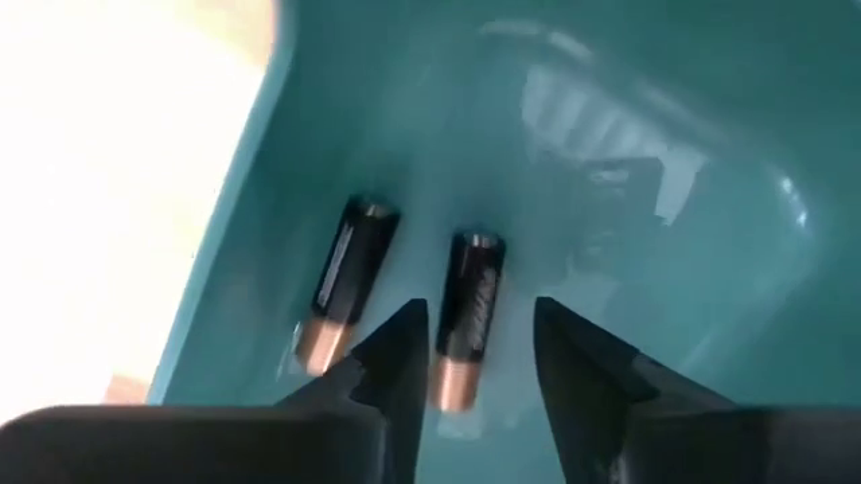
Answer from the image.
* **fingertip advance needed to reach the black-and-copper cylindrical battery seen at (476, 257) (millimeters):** 6
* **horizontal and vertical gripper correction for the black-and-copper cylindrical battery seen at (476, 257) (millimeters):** left: 0, up: 15
